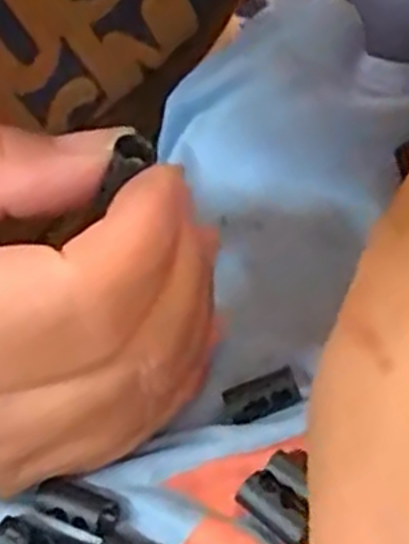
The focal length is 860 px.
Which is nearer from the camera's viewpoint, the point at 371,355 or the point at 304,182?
the point at 371,355

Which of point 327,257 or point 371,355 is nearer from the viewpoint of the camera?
point 371,355

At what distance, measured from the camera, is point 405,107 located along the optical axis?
260 millimetres

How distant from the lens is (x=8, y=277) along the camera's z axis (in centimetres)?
14.9

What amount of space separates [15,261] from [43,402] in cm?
2.8

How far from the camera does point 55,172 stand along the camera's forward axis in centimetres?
17.9

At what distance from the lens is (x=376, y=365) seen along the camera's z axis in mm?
130

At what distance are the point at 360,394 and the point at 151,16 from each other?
0.500 ft

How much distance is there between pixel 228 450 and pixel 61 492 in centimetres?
3.9

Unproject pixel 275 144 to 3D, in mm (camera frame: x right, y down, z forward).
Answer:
(20, -36, 250)

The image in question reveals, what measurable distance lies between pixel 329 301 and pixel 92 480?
76mm

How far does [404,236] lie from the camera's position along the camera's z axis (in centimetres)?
14.7

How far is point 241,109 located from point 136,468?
0.374 ft

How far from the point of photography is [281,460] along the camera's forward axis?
0.192 meters

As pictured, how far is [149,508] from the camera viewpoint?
0.189 meters

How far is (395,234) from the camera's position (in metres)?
0.148

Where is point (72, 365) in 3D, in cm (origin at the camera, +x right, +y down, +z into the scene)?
(-2.4, 1.7, 15.5)

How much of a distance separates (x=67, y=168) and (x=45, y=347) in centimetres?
4.4

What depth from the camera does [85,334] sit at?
0.152 m

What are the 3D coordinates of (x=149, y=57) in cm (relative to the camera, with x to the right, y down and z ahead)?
(-1.5, -6.0, 25.5)
